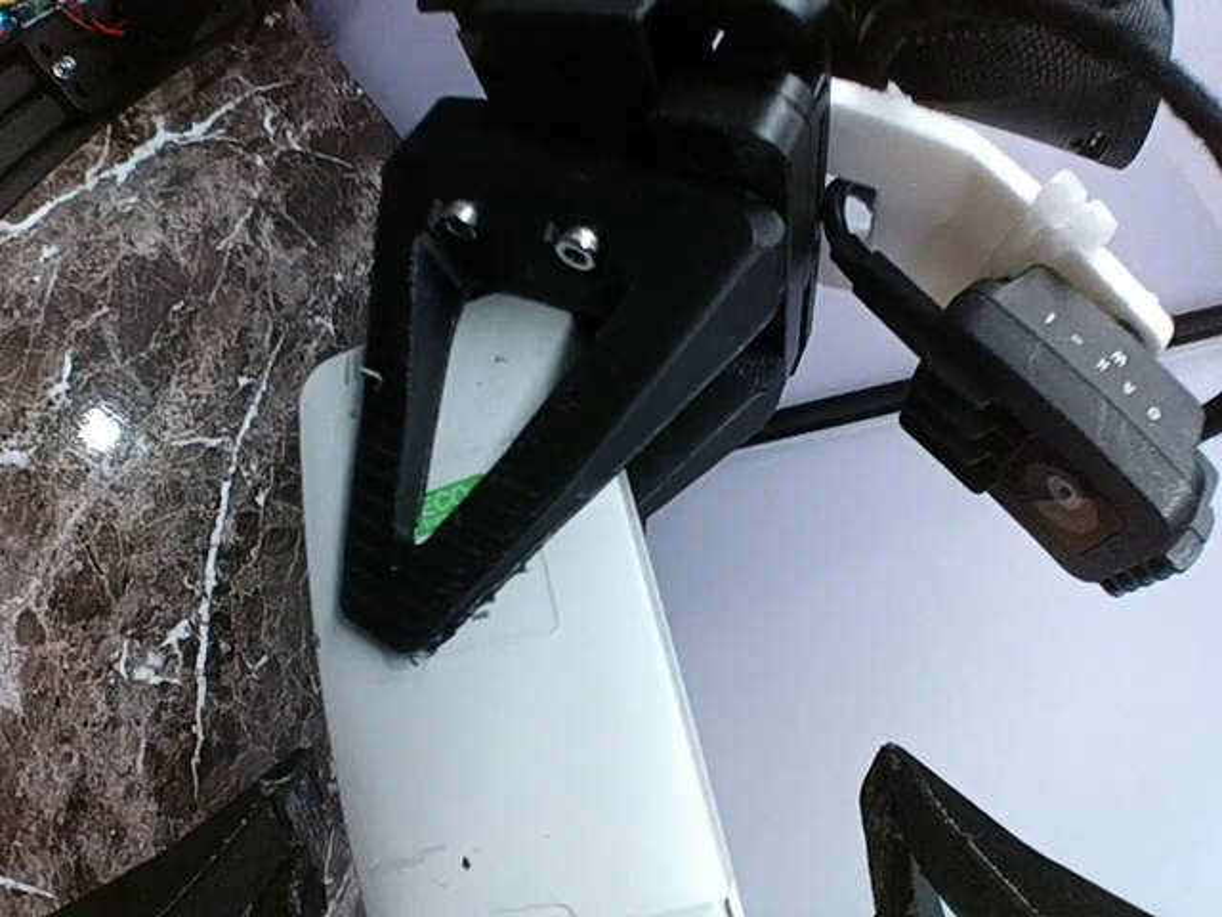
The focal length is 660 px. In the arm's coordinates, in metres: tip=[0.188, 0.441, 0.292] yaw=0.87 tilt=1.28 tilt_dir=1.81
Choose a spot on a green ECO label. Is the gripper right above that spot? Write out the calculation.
Green ECO label: pixel (443, 501)
Going straight down, the gripper lands at: (46, 696)
Error right in the image ≈ -0.028 m (measured parallel to the ground, though from here the point appears right of the landing spot)
Error up in the image ≈ 0.042 m
Image right, in the arm's axes = (cos(yaw), sin(yaw)) = (cos(0.87), sin(0.87)) = (0.645, 0.764)
Image up, in the arm's axes = (-sin(yaw), cos(yaw)) = (-0.764, 0.645)
Move = error right × image right + error up × image up = -0.028 × (0.645, 0.764) + 0.042 × (-0.764, 0.645) = (-0.050, 0.006) m
Goal = tip + move = (0.188, 0.441) + (-0.050, 0.006) = (0.138, 0.447) m
Distance to move = √((-0.050)² + 0.006²) = 0.050 m
Lined up (within 0.02 m)? 0.050 ≥ 0.02, so no
